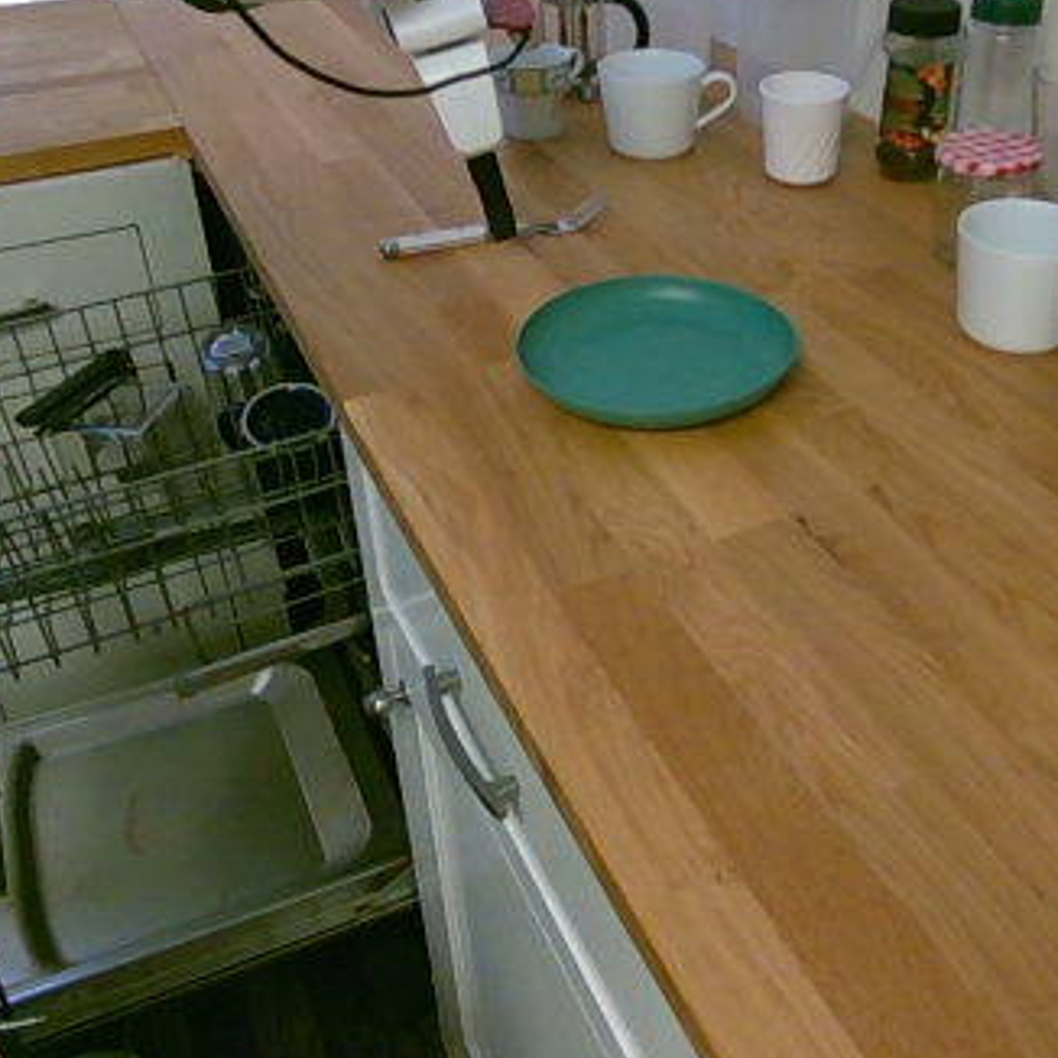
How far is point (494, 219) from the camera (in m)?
0.983
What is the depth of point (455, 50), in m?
0.867
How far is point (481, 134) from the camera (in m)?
0.890
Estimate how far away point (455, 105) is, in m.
0.875
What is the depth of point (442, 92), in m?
0.869
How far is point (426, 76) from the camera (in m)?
0.864
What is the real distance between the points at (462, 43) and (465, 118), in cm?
5.0
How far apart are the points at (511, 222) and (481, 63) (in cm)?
15.2
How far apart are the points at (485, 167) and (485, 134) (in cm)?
5.9
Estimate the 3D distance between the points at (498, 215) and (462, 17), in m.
0.171
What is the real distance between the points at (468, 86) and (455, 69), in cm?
1.4
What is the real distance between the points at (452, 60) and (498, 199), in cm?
13.2
